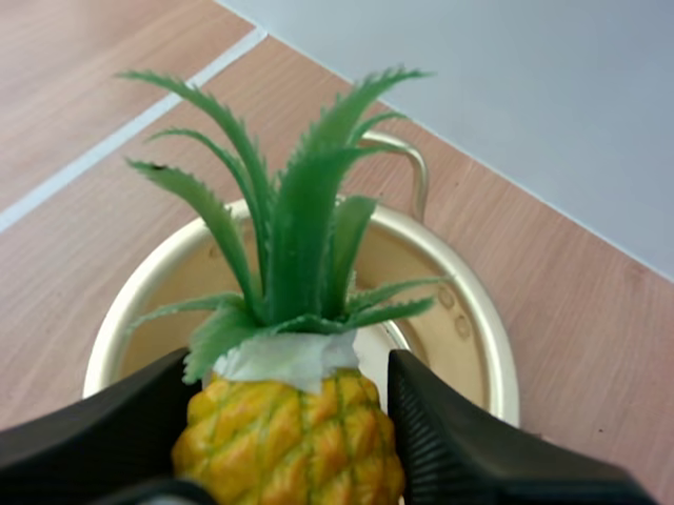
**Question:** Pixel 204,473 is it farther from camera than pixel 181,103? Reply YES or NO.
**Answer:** NO

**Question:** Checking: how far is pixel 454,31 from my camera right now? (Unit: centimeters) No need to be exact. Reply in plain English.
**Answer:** It's about 28 centimetres away.

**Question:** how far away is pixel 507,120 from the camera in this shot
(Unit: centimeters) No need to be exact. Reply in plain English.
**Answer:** Maybe 28 centimetres.

